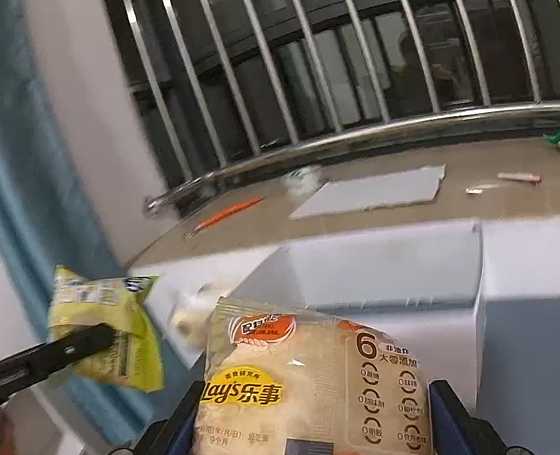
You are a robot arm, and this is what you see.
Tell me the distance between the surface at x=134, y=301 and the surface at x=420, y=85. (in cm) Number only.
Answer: 80.1
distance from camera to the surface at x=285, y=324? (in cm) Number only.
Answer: 11.2
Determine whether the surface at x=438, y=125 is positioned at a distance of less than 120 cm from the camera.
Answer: yes
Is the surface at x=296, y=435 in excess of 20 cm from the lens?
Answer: no
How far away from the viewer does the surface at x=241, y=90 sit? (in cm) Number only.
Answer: 97.3
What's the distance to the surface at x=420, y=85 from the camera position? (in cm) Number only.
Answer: 77.6
